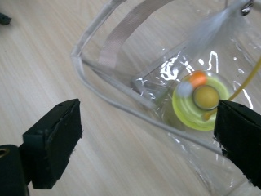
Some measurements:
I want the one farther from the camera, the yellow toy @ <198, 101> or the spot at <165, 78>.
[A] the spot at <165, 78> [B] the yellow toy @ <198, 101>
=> [A] the spot at <165, 78>
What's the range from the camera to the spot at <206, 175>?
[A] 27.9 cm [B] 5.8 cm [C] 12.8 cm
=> [A] 27.9 cm
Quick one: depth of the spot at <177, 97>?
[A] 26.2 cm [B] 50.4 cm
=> [A] 26.2 cm
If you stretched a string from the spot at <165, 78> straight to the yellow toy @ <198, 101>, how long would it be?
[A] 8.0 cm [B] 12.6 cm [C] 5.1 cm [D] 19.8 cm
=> [A] 8.0 cm
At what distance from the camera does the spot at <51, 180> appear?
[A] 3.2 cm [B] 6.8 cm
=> [B] 6.8 cm
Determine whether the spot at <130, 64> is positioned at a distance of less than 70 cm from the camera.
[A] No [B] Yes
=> [B] Yes
